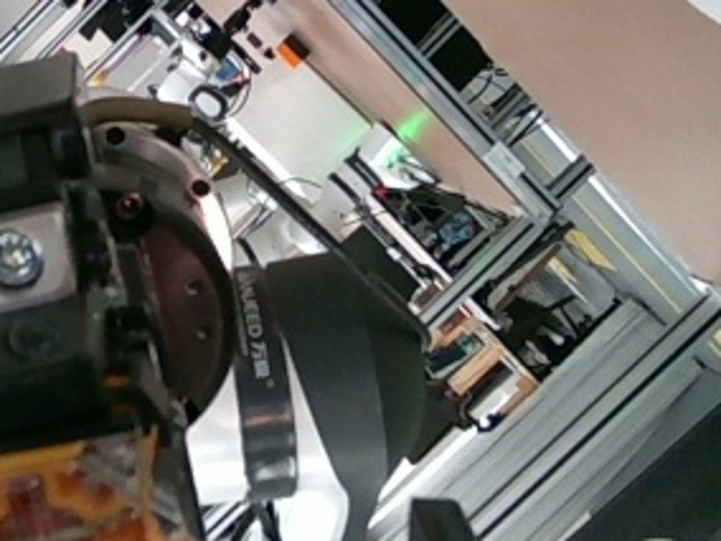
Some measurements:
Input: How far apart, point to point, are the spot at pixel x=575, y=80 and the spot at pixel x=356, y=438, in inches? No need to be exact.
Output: It comes to 32 inches.
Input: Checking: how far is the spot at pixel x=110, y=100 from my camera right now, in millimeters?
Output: I'd estimate 334 millimeters.
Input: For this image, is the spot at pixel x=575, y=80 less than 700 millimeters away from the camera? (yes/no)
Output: No
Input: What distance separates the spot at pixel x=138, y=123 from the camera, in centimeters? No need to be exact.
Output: Depth: 34 centimeters.
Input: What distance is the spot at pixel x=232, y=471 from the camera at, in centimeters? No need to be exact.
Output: Estimated at 44 centimeters.
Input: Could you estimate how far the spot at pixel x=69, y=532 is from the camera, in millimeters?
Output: Estimated at 160 millimeters.
